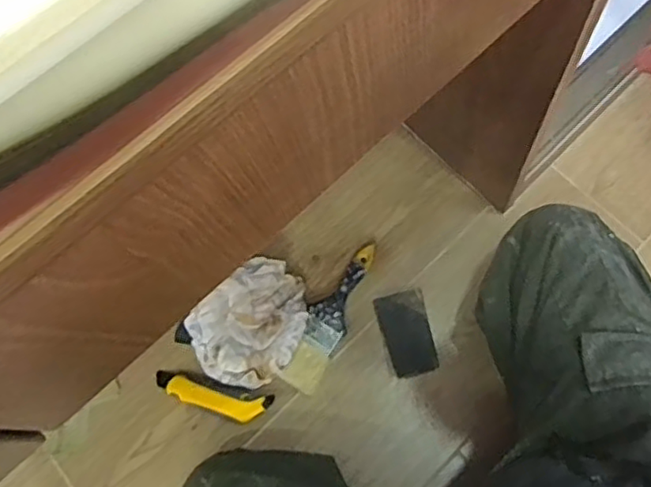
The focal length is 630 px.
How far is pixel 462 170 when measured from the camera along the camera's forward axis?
3.165 feet

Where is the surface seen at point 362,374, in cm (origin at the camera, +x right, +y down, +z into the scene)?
(5.5, 18.2, 92.3)

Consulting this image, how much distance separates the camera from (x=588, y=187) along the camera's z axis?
0.986 m

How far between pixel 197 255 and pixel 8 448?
0.131 meters

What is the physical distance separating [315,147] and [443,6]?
96mm

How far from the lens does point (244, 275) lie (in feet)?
3.115

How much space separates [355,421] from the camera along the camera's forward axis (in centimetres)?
91.7

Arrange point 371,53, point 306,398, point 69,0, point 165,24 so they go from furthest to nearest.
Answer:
point 306,398 > point 371,53 > point 165,24 > point 69,0

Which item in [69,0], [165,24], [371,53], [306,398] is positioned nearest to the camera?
[69,0]

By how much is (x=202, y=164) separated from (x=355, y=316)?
0.709 meters

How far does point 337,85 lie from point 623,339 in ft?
1.614

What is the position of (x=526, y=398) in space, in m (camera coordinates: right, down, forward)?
(0.208, 0.158, 0.656)

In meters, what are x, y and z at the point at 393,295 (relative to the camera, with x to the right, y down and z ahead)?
(0.104, 0.075, 0.952)

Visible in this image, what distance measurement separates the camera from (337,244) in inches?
38.67

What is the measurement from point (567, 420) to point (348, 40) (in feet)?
1.606

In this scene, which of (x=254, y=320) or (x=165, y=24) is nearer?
(x=165, y=24)

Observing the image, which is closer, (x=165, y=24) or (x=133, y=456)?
(x=165, y=24)

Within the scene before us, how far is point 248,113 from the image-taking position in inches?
9.95

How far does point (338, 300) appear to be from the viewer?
952 millimetres

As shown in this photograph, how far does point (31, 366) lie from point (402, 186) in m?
0.758

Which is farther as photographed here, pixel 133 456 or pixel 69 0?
pixel 133 456

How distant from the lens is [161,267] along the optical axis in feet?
0.968

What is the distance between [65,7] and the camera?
14.2cm
